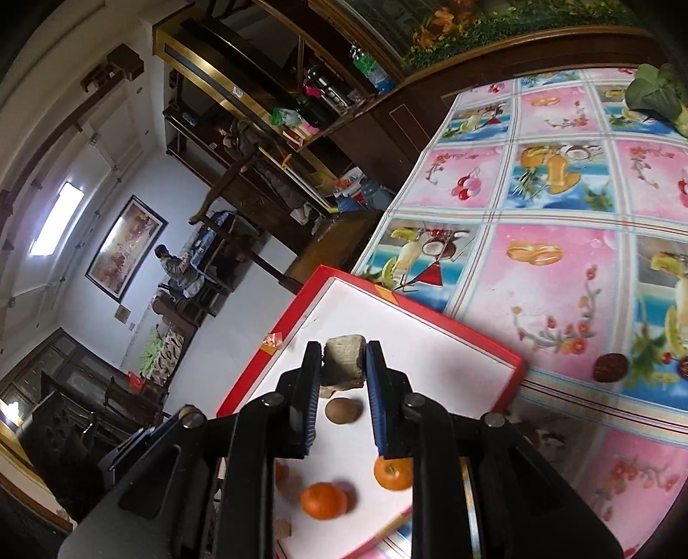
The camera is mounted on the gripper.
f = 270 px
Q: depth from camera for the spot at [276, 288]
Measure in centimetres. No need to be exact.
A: ~254 cm
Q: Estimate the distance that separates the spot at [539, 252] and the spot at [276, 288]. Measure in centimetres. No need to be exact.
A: ~250 cm
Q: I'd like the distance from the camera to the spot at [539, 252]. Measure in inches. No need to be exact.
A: ~7 in
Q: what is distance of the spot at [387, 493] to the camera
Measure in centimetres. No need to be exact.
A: ~14 cm
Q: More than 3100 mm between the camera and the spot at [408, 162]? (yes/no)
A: no
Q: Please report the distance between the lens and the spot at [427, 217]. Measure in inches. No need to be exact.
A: ~12 in
